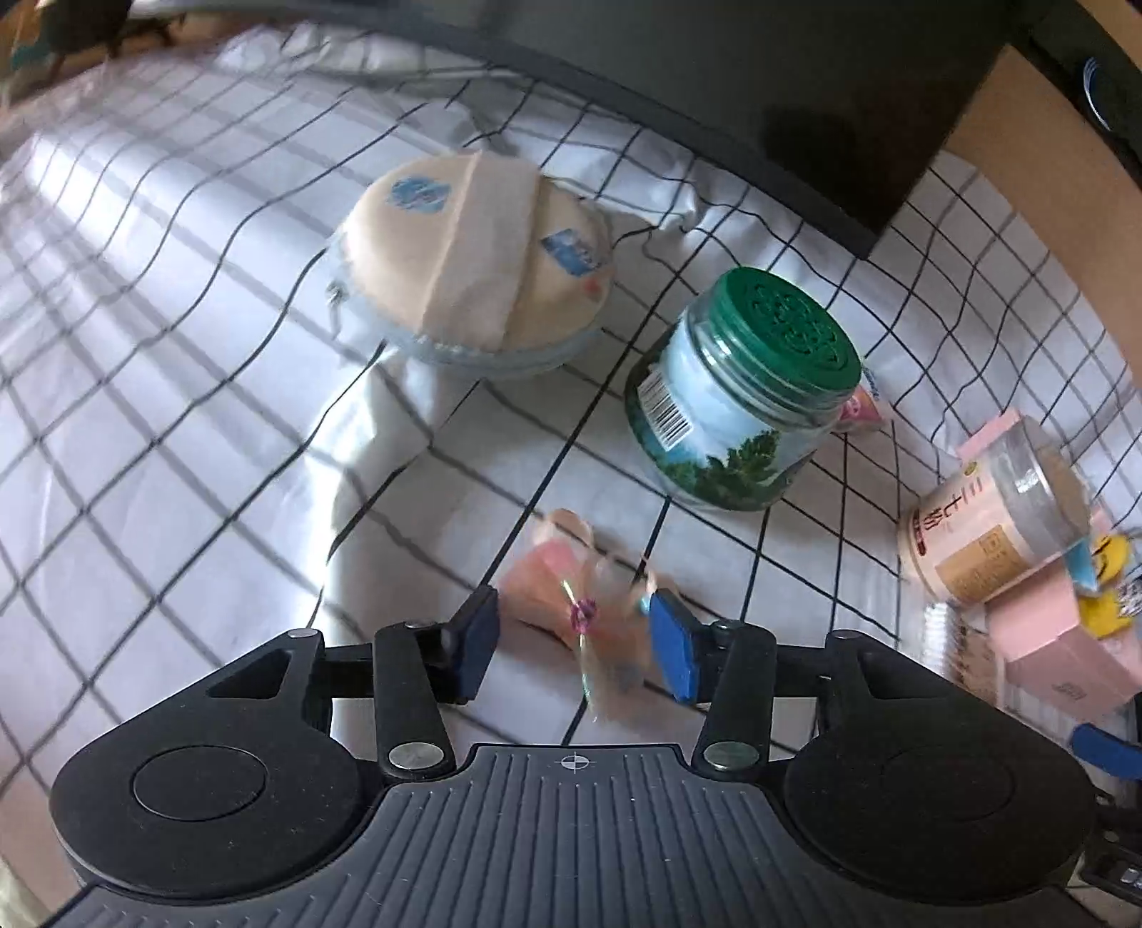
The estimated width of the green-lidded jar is 3 in.
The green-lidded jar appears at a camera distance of 7 in.
